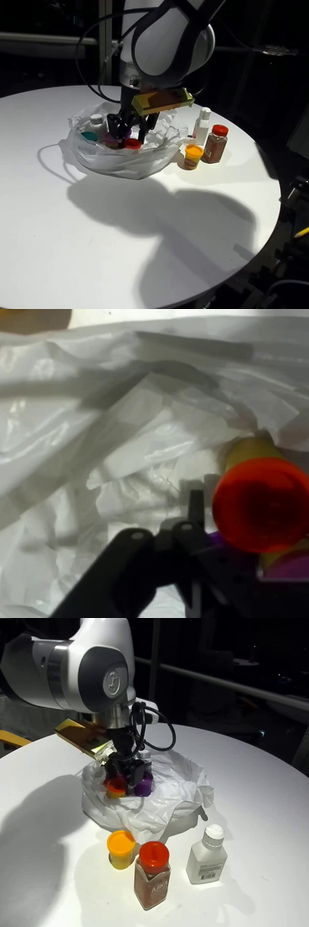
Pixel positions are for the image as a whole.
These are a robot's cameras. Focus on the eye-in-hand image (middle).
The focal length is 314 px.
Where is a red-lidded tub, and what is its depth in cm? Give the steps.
Location: (262, 495)
Edge pixels: (223, 536), (294, 464)
Size in the image = sqrt((294 - 223)**2 + (536 - 464)**2) = 101 px
Real size ~ 4.8 cm
Depth = focal length * real size / size in the image = 314 * 4.8 / 101 = 14.9 cm
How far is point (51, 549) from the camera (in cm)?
18.0
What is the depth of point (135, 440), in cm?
16.9
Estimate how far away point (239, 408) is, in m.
0.133
